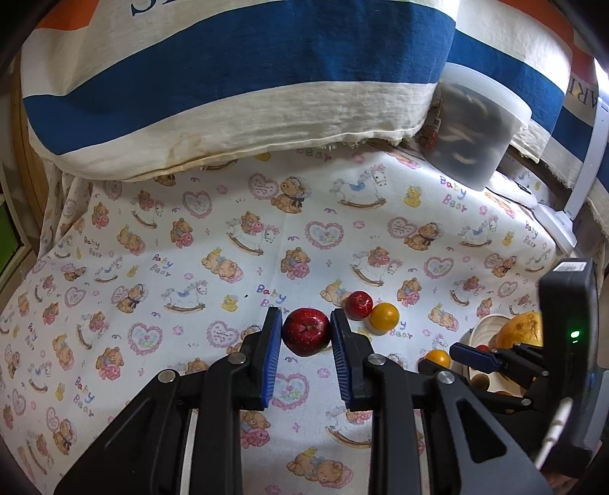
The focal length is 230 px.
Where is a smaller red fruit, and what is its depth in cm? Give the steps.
Location: (359, 305)
Endpoints: (351, 292), (365, 317)
Size in the image = √((365 - 351)² + (317 - 292)²) = 29 px
Physical size ≈ 2.8 cm
Distance = focal length × physical size / size in the image = 230 × 2.8 / 29 = 22.2 cm
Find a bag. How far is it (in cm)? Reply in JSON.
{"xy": [228, 88], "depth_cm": 11.5}
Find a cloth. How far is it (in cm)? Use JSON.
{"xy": [213, 236], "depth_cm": 23.7}
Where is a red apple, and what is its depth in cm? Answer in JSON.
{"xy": [306, 331], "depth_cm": 11.2}
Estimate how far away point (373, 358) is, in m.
0.077
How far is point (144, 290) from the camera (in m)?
0.199
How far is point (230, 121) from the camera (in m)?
0.128
